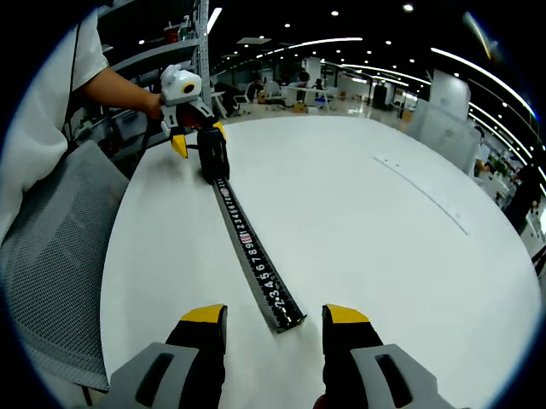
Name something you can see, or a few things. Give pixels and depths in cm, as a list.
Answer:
- end hook (287, 322): 12.5 cm
- case (212, 153): 27.1 cm

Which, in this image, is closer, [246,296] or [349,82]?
[246,296]

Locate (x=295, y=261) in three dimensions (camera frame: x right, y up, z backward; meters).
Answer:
(0.020, -0.047, -0.181)

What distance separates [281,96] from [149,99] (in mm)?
4767

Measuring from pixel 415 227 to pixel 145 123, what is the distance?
148.3 centimetres

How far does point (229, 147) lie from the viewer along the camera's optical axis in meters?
0.43

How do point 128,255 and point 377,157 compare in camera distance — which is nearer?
point 128,255

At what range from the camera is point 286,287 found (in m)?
0.15

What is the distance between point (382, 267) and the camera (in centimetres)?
16.5

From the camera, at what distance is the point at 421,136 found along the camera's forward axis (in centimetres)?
68.0

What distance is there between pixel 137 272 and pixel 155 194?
7.06 inches

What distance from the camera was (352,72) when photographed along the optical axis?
3.83m

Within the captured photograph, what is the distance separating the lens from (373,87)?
3.87 meters

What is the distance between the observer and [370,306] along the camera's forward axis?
0.448 feet

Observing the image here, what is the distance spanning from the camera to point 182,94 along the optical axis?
259 mm

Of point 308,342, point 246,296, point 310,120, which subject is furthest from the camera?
point 310,120

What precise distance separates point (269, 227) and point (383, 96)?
6.08 m

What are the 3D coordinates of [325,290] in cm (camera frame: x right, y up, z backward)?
(4.6, -7.0, -15.3)
